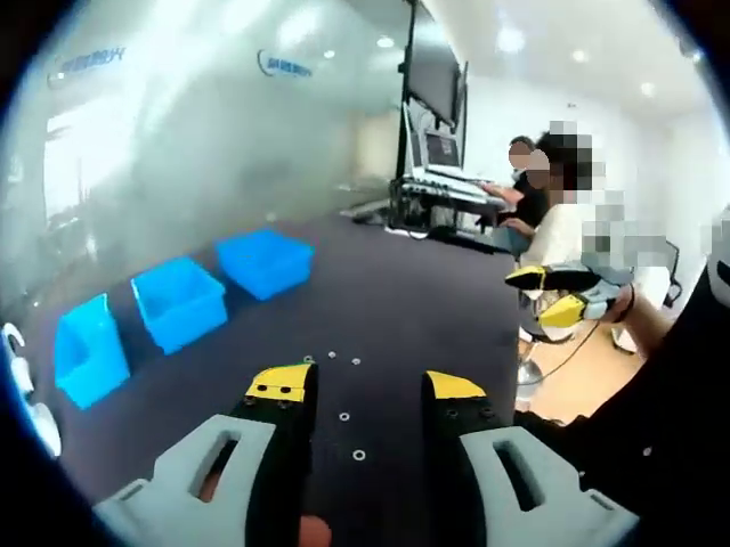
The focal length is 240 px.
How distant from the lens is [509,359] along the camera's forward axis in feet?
0.81

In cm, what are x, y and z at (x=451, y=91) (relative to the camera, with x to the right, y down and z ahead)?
(35.1, -77.1, 84.4)

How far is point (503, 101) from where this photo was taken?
241.7 cm

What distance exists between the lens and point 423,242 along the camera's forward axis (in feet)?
2.05

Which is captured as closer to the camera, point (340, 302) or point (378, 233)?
point (340, 302)

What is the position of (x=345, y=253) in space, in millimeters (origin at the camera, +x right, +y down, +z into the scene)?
(-59, -22, 517)

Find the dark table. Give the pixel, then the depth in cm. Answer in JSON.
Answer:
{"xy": [388, 296], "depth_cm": 37.2}

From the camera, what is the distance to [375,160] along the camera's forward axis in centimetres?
116.5

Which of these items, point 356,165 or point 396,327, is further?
point 356,165

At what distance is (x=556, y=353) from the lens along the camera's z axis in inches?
44.81

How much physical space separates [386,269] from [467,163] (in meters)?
3.56

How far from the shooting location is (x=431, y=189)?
683mm

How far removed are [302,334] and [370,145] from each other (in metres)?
1.04

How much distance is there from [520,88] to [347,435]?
12.290 ft

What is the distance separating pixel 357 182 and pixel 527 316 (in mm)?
940

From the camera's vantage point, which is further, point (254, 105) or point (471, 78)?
point (471, 78)

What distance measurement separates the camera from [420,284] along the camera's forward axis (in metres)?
0.41

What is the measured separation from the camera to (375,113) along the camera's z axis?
3.393 feet
